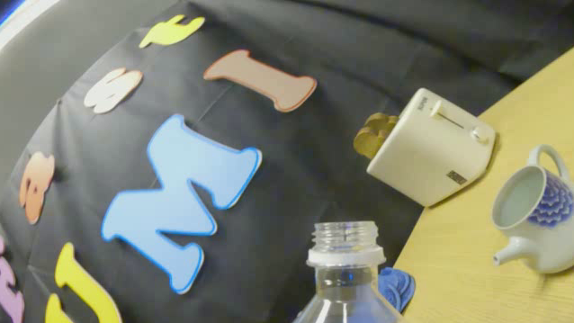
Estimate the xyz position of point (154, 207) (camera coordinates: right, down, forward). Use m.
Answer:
(-0.313, 0.101, 0.616)

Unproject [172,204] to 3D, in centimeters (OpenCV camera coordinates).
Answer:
(-26.4, 9.6, 61.5)

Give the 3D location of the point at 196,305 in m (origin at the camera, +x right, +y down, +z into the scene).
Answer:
(-0.207, 0.326, 0.517)

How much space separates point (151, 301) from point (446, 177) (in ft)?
2.190

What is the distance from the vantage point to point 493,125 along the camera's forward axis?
0.456 meters

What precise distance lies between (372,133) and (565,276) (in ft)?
1.294

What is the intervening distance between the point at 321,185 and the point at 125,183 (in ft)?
1.609

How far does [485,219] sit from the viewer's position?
0.306 meters

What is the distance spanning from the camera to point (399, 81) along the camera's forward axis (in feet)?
2.420

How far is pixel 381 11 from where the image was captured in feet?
2.231

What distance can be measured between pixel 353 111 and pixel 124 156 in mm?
607

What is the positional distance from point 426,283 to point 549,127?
1.061 ft

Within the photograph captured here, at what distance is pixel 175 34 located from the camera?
68.3 centimetres

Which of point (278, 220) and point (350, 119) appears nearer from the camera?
point (278, 220)

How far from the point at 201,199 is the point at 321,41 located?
1.975 feet

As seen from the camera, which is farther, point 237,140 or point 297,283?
point 237,140

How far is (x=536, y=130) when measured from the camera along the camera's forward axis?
29.0cm

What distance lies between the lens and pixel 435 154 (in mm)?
398

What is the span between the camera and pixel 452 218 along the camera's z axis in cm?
41.6

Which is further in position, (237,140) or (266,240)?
(237,140)

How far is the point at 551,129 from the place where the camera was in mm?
253
